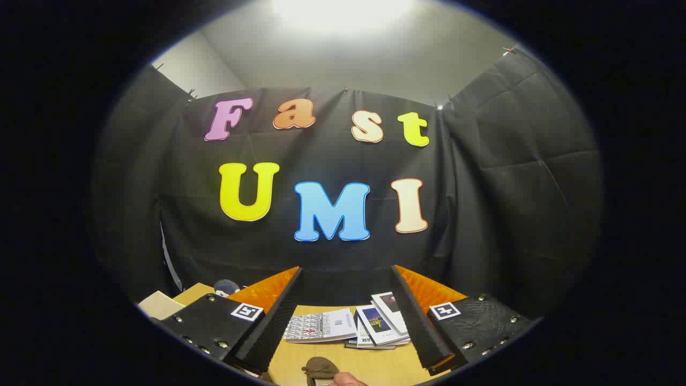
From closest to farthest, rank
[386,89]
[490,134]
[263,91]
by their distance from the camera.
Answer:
[490,134] → [263,91] → [386,89]

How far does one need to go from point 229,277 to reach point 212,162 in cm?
72.2

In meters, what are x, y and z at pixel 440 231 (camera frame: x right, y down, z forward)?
(0.544, 0.217, 0.926)

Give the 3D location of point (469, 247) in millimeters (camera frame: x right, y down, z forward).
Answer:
(654, 298, 756)

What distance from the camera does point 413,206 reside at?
915 millimetres

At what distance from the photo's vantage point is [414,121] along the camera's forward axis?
987mm

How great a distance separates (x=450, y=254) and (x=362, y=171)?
0.76m

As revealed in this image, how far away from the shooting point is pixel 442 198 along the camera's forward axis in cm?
94.3

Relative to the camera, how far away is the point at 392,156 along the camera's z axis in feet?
3.06

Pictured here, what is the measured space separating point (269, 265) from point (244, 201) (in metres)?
0.38

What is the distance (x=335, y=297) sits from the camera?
77.7cm

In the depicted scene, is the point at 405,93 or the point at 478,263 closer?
the point at 478,263

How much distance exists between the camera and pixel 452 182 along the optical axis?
36.11 inches

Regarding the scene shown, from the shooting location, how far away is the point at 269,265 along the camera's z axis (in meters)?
0.74

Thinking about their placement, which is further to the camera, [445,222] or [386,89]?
[386,89]

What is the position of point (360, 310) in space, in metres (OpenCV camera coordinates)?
(0.049, 0.542, 0.614)

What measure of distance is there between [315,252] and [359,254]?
0.703 feet

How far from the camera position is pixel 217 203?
0.72m

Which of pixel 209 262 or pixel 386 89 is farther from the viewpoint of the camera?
pixel 386 89

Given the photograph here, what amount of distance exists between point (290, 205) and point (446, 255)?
930 mm

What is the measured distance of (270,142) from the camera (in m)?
0.81

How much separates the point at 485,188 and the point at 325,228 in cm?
85.2

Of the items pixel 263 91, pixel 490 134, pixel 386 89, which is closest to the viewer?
pixel 490 134
